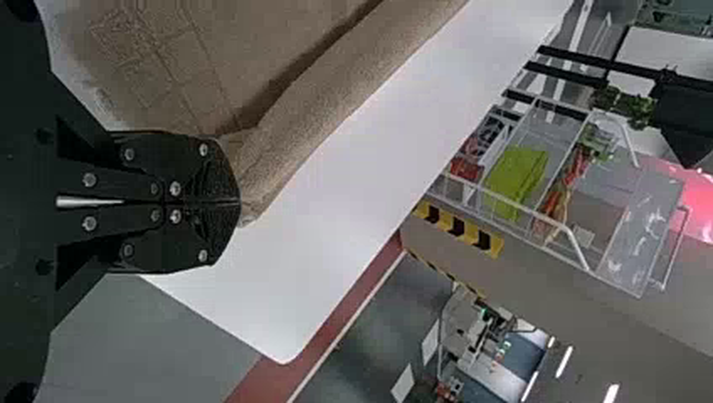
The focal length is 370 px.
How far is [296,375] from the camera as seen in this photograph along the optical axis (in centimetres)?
269.0

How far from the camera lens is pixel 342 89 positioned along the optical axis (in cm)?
34.9

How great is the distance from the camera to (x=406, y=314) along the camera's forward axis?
4571 mm

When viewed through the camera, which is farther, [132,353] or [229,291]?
[132,353]

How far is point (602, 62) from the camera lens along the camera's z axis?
79.45 inches

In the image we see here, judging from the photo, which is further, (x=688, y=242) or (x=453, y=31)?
(x=688, y=242)

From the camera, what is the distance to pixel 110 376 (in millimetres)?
1344

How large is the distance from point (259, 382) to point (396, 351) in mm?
3134

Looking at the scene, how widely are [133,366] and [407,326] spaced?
12.977 feet

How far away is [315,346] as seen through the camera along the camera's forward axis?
272.2 centimetres

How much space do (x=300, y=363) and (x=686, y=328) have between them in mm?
2319

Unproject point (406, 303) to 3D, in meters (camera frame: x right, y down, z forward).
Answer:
(0.522, 1.223, 4.320)

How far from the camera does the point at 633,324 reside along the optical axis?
1.976m

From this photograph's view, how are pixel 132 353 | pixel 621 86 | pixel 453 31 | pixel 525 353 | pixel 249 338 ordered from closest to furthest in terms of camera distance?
pixel 249 338
pixel 453 31
pixel 132 353
pixel 621 86
pixel 525 353

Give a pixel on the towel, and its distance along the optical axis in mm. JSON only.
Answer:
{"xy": [295, 125], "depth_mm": 329}

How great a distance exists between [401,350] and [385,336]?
3.983 feet

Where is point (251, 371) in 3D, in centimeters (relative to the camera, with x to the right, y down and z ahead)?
(-65.3, 101.7, 214.4)

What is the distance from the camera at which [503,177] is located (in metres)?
1.772
